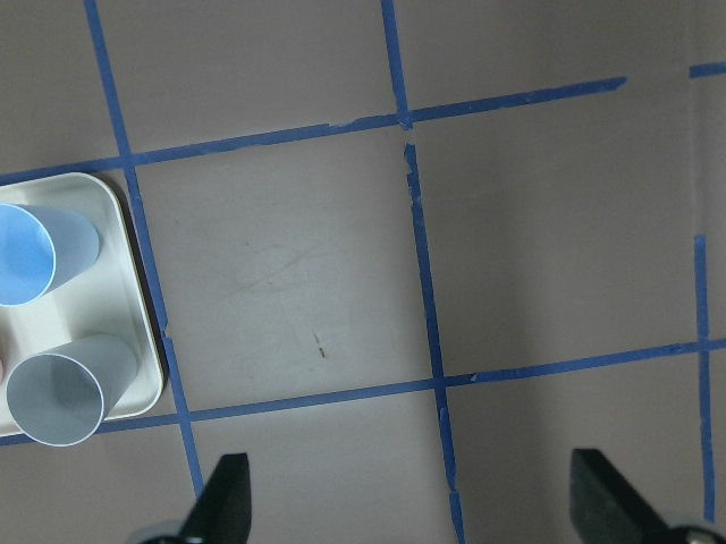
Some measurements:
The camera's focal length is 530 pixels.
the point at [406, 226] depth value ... 45.8 centimetres
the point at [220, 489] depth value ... 12.5 centimetres
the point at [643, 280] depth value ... 46.5 centimetres
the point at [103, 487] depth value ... 50.9 centimetres
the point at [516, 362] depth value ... 48.1 centimetres
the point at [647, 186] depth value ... 45.0 centimetres
